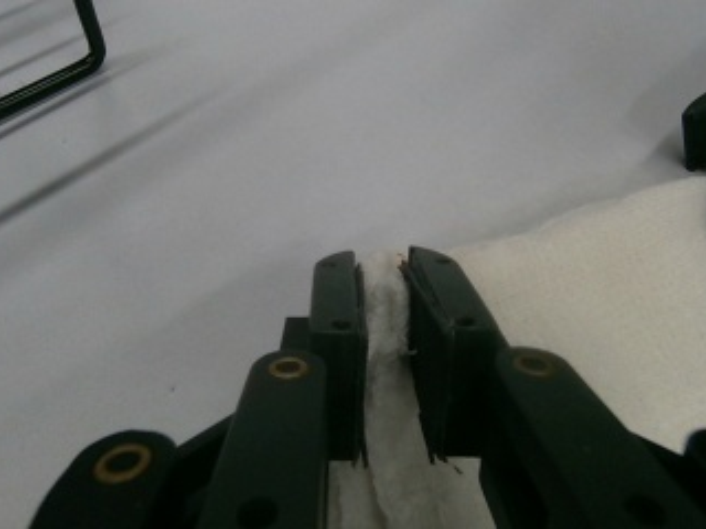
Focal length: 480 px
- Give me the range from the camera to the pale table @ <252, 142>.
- 132 millimeters
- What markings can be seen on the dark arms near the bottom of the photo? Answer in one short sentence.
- They have round holes, some with brass-colored rings.
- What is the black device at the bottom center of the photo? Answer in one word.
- Gripper
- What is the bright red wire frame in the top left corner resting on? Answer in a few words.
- It's black, on a pale surface.
